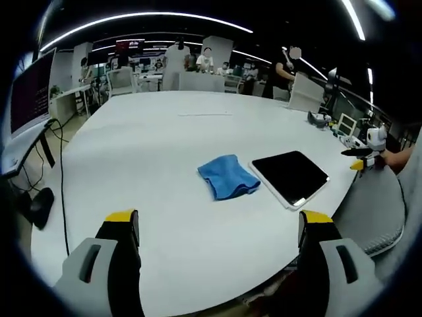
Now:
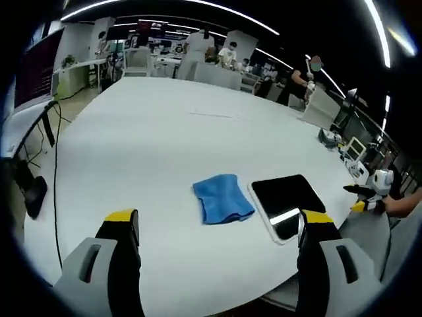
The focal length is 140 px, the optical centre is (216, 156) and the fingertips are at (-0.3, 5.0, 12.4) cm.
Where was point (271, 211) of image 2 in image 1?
[277, 182]
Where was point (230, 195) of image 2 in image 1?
[233, 170]
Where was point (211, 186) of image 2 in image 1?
[215, 166]
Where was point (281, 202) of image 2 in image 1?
[284, 174]
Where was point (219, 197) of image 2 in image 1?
[224, 174]
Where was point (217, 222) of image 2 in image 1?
[227, 197]
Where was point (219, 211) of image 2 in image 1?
[226, 186]
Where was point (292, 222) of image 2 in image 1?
[300, 188]
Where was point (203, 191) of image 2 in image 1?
[208, 172]
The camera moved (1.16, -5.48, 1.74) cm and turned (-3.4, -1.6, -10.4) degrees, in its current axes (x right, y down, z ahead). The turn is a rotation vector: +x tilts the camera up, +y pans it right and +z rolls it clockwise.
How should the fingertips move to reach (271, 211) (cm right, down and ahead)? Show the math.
Match in image 1: (277, 182)
Lens distortion: too large to triangulate
Depth by eye ≈ 27.4 cm
Right of the camera ≈ 12.2 cm
Down from the camera ≈ 12.0 cm
From the fingertips = (right, down, depth) − fingertips = (12.2, 12.0, 27.4) − (-0.3, 5.0, 12.4) = (12.5, 7.0, 15.0) cm
Between the fingers? no
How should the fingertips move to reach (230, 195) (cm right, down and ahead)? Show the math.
Match in image 1: (233, 170)
Lens distortion: small
Corrected for the turn = (233, 170) rotated by (3.4, 1.6, 10.4) degrees = (235, 165)
Parallax in y = 165 − 195 = -30 px
Pixels from centre = 165 − 156 = 9 px
Depth = (focal length × move down − pixels from centre × move ahead) / parallax = (140 × (-5.48) − 9 × 1.74) / (-30) = (-767.2 − 15.66) / (-30) = -782.86 / (-30) = 26.1 cm
Right of the camera ≈ 2.7 cm
Down from the camera ≈ 7.4 cm
From the fingertips = (right, down, depth) − fingertips = (2.7, 7.4, 26.1) − (-0.3, 5.0, 12.4) = (3.0, 2.4, 13.7) cm
Between the fingers? no
